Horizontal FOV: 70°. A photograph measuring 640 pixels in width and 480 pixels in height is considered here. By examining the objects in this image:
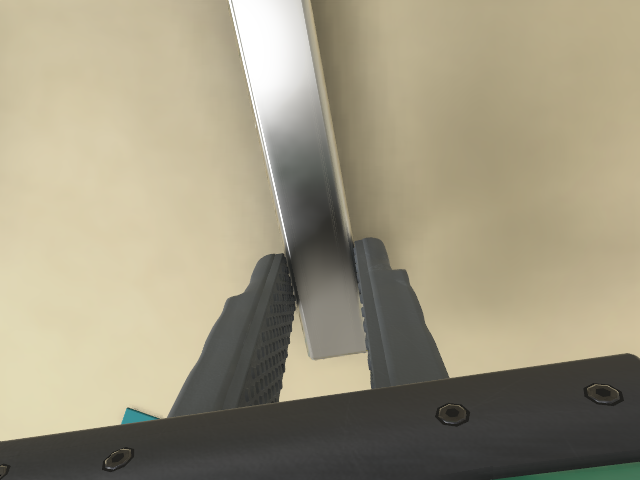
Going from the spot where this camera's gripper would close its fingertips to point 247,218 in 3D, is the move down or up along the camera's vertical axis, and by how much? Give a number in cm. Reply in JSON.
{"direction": "up", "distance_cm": 2.4}

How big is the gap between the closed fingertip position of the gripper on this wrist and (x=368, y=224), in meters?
0.043

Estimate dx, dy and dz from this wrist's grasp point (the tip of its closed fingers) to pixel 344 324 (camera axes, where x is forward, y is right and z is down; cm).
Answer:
(0.3, 0.8, 2.1)

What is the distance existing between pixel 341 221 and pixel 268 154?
37mm

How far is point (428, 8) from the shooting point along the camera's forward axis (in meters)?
0.186

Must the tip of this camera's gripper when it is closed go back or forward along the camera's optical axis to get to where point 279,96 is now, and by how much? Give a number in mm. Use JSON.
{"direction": "back", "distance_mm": 25}

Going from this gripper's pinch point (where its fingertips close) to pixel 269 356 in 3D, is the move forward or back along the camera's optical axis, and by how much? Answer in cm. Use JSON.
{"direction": "back", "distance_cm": 5.6}

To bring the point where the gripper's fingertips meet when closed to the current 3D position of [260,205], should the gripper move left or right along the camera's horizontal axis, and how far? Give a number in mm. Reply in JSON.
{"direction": "left", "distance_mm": 30}

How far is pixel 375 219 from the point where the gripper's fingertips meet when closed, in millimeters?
45

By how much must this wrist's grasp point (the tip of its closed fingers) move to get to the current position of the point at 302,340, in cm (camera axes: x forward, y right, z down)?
(5.2, -1.1, 3.9)

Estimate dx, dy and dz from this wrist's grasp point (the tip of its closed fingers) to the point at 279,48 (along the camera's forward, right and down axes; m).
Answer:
(-0.030, -0.016, -0.079)

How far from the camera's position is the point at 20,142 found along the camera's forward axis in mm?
208

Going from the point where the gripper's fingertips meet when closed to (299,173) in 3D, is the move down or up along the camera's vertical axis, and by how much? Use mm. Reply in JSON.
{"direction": "up", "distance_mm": 38}

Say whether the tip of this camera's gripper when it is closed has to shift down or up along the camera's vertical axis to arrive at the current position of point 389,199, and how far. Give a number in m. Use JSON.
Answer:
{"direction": "up", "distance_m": 0.033}

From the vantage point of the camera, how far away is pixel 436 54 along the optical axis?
7.54 inches

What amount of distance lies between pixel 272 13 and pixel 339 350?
131mm

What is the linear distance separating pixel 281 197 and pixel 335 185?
0.021 meters

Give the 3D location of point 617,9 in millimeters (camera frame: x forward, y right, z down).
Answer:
(185, 121, -94)

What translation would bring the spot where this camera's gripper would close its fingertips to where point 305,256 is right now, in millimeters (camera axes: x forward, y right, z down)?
(-6, -7, -7)

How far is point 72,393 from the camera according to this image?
0.251 m
